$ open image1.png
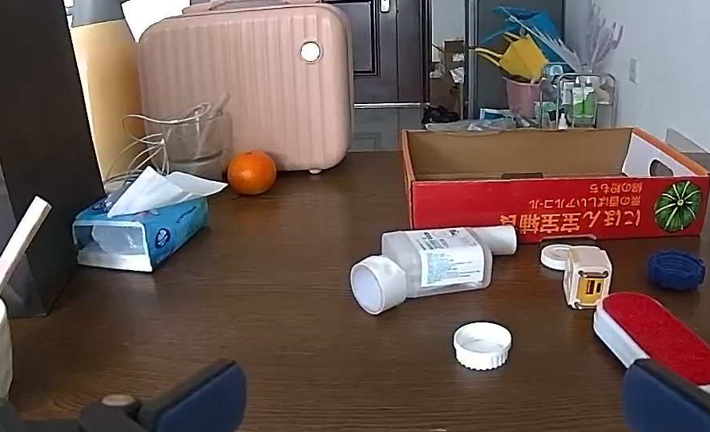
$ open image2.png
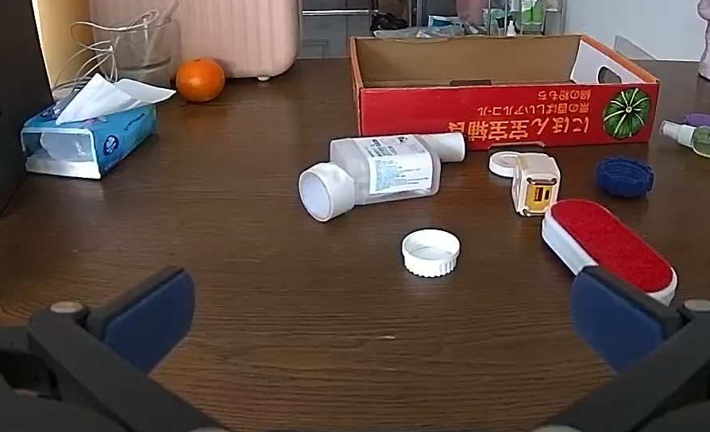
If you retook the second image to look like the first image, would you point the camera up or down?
up
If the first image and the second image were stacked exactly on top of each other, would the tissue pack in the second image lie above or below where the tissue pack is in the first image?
above
